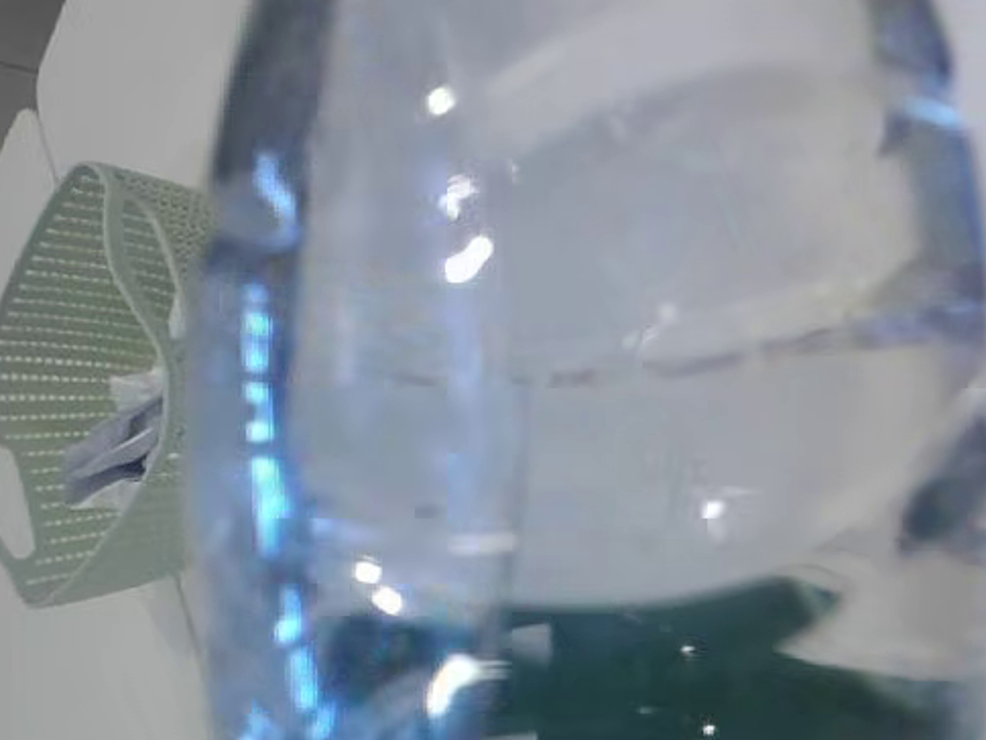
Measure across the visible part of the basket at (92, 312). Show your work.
Physical size ≈ 20.5 cm
Edge pixels: (69, 603), (103, 167)
Size in the image = √((103 − 69)² + (603 − 167)²) = 437 px
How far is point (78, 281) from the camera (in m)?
0.510
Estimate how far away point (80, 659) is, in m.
0.689
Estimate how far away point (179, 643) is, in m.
0.595
